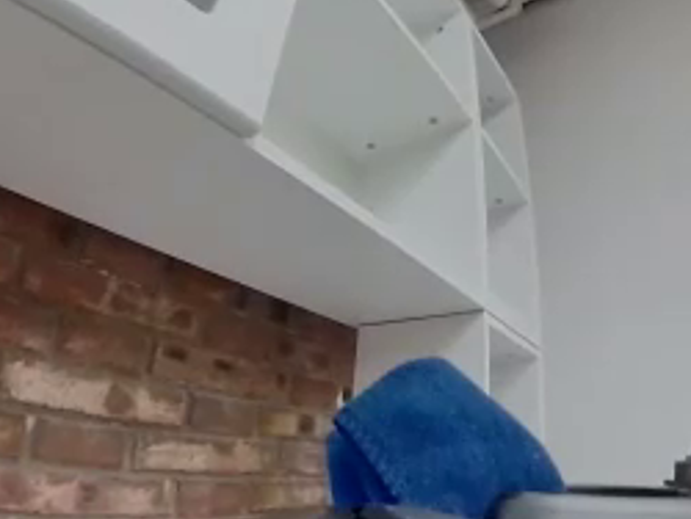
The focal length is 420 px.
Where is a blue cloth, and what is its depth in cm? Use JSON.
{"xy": [421, 443], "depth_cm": 13.5}
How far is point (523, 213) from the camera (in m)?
0.89
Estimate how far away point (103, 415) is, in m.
0.44
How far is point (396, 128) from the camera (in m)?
0.70
